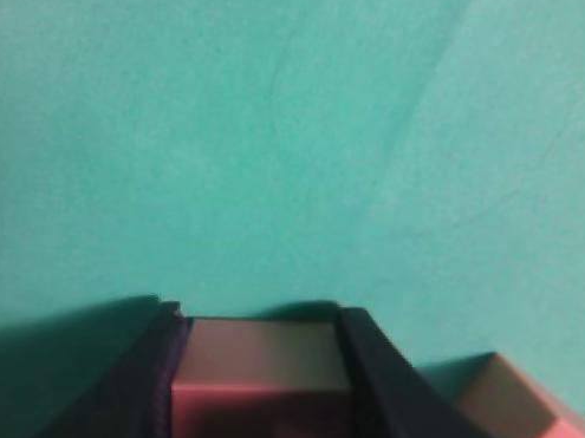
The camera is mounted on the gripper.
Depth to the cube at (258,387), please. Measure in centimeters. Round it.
about 10 cm
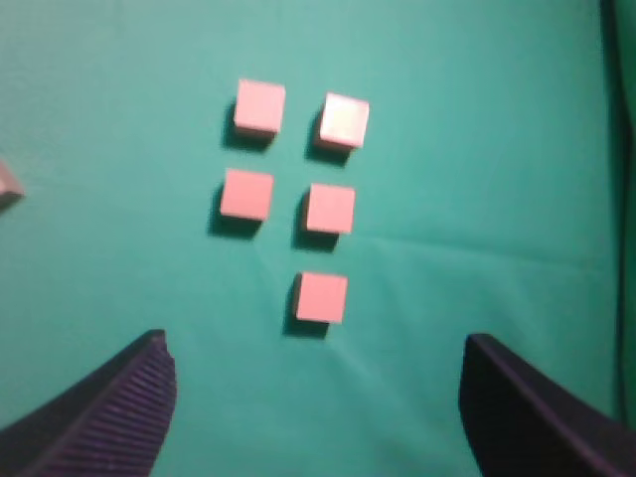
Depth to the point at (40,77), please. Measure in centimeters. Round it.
about 31 cm
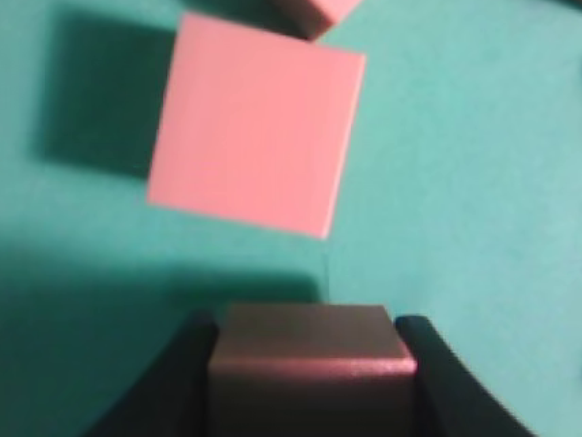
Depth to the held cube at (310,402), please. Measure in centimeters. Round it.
about 10 cm
